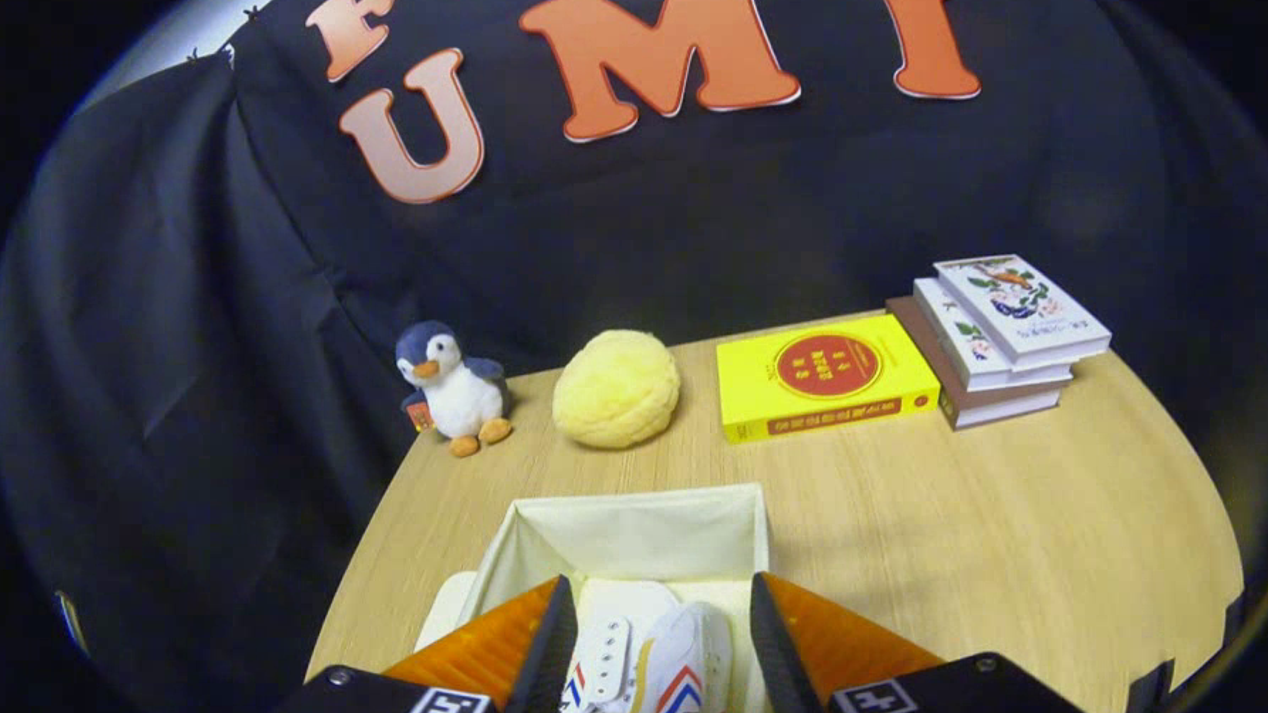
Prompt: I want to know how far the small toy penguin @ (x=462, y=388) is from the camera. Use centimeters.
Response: 64.6 centimeters

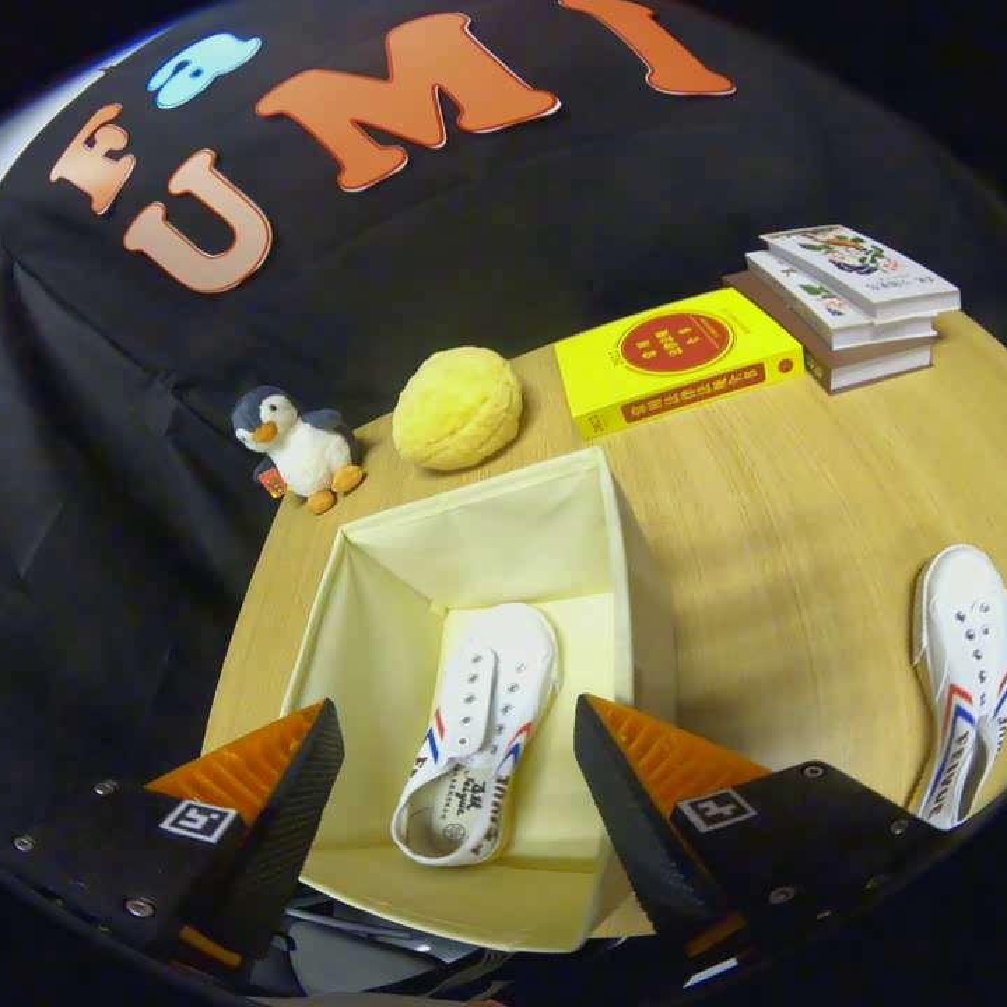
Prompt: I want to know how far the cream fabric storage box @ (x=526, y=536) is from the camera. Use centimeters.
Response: 29.0 centimeters

